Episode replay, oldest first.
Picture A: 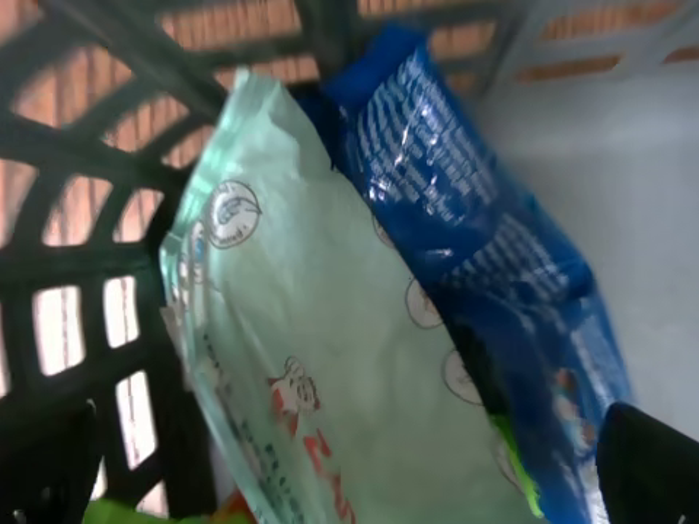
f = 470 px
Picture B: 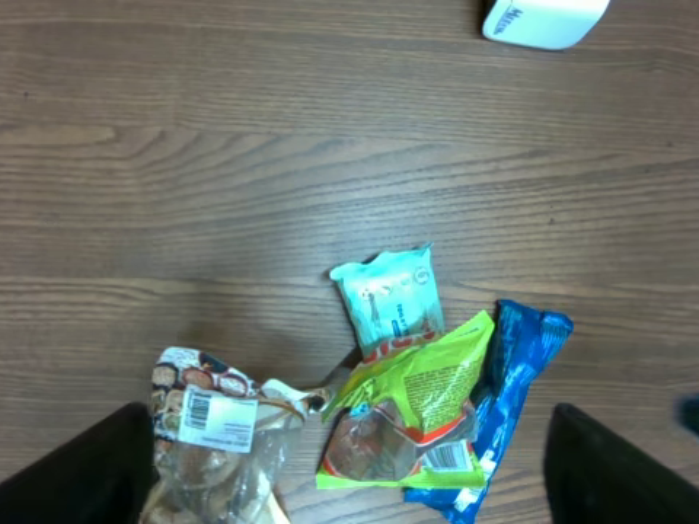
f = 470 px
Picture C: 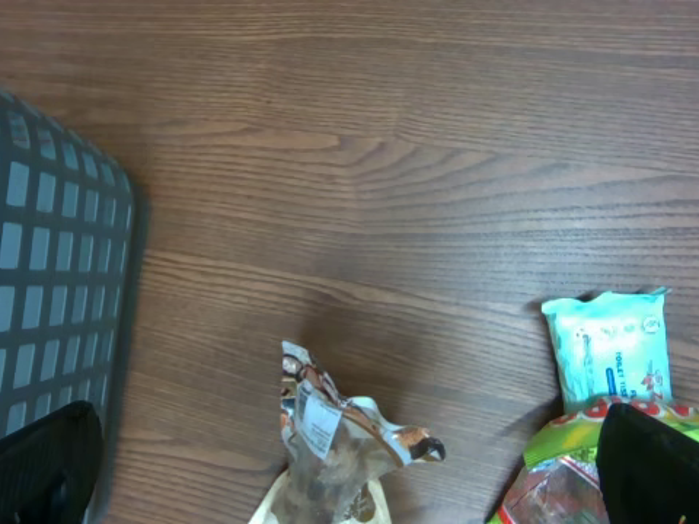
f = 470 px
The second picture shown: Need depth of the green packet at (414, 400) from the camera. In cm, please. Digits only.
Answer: 31.7
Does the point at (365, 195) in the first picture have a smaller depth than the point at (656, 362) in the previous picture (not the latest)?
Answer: yes
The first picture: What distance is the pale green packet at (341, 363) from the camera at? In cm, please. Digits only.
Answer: 9.6
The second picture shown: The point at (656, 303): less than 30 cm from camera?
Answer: no
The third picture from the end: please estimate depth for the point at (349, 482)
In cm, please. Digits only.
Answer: 9.6
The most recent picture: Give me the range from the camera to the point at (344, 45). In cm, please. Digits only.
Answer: 40.7
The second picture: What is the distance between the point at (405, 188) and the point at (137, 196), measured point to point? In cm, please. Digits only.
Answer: 22.1
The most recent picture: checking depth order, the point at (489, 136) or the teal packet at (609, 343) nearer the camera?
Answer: teal packet at (609, 343)
